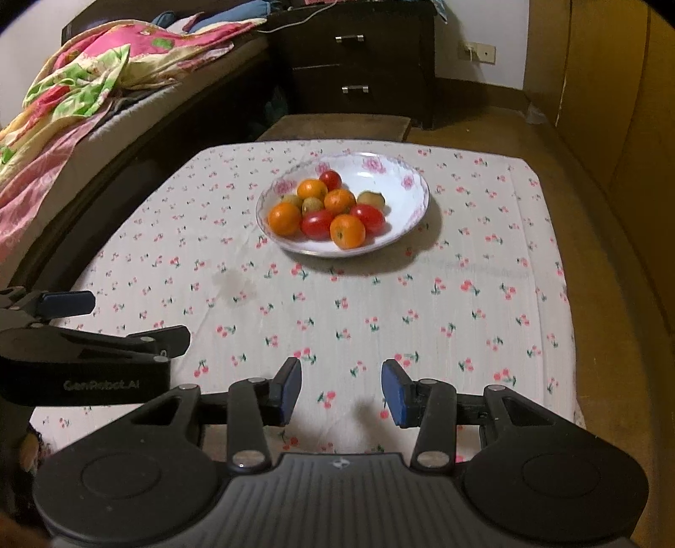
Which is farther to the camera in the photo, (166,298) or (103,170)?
(103,170)

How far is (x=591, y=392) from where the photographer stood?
1.415 ft

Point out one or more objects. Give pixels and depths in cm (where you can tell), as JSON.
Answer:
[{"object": "oranges", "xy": [347, 231], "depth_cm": 28.4}, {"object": "plate", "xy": [405, 211], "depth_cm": 32.1}, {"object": "dresser", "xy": [359, 63], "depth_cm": 86.1}, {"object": "bed", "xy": [76, 139]}]

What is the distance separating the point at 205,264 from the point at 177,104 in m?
0.474

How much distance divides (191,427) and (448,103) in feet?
5.046

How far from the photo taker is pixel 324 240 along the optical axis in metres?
0.318

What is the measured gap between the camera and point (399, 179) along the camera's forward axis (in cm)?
34.8

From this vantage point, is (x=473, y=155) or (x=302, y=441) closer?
(x=302, y=441)

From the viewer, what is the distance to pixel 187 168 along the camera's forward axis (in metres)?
0.489

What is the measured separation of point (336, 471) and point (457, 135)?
47.35 inches

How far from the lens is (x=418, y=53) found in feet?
2.583

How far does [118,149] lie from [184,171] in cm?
14.0

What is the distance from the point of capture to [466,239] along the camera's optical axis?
0.997 feet

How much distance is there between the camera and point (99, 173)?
388 mm

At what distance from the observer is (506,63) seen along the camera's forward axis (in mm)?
981

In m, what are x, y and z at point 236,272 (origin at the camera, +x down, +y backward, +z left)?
(-0.021, -0.316, 0.108)

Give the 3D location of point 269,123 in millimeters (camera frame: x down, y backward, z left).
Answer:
(-592, -967, 244)

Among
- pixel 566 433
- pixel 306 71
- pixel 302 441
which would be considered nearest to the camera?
pixel 566 433
